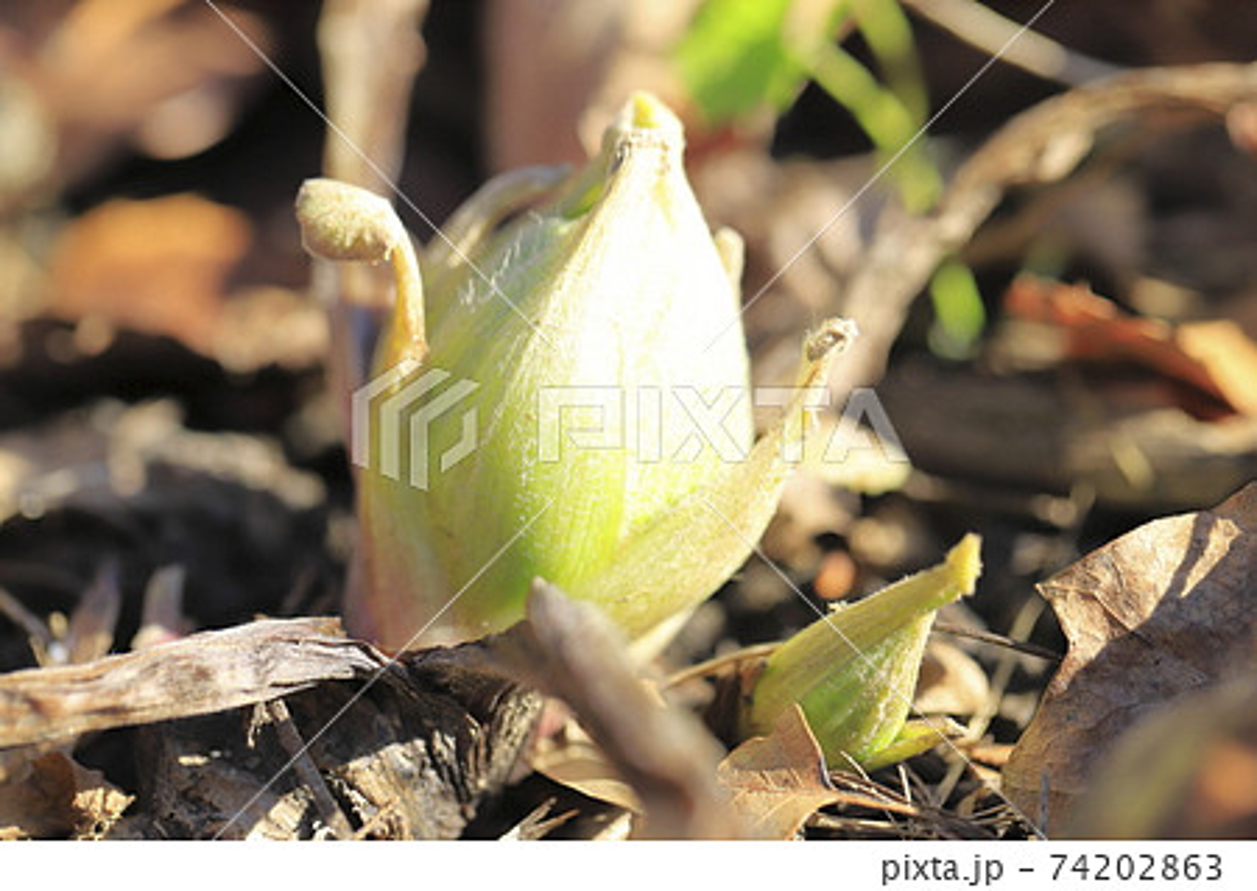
how long is the green leaf in background seen at column 956, row 311
In cm, please. Round it. Format: JSON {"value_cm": 1}
